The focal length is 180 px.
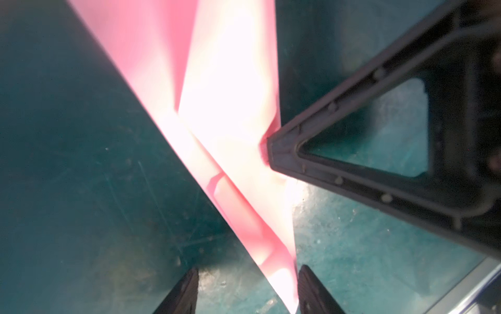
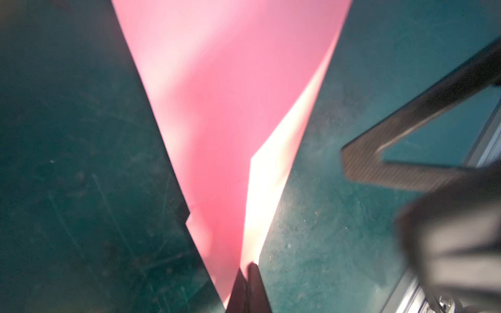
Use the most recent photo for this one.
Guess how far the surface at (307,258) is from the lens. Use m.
0.121 metres
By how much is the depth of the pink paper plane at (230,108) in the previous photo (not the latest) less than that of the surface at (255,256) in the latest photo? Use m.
0.021 metres
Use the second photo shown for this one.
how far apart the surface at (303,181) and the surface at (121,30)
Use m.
0.115 metres
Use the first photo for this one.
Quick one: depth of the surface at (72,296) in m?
0.086 metres
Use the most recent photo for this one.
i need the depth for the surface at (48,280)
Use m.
0.067 metres
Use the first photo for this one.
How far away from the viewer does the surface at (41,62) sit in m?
0.066 metres
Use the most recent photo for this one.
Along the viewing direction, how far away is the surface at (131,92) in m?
0.073 metres
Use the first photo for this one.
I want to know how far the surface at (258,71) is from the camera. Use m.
0.081 metres
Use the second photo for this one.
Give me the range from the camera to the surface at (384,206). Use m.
0.154 metres
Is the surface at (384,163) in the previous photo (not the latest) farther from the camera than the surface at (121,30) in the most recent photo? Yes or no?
yes
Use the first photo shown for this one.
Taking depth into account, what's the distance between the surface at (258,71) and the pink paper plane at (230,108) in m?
0.021 metres
